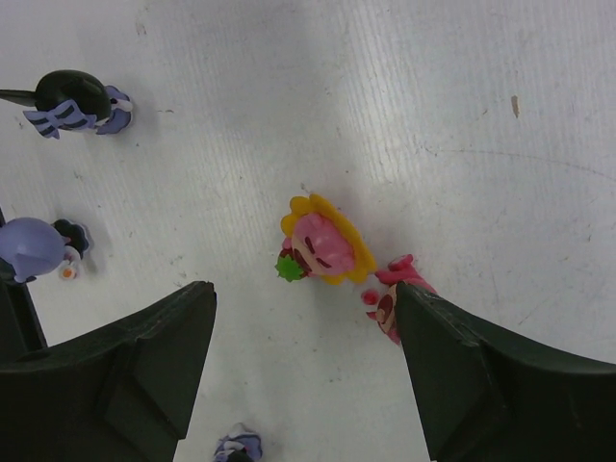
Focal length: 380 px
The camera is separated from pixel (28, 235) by 217 mm.
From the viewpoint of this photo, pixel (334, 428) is 258 mm away.
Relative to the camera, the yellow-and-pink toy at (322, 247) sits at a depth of 186 mm.
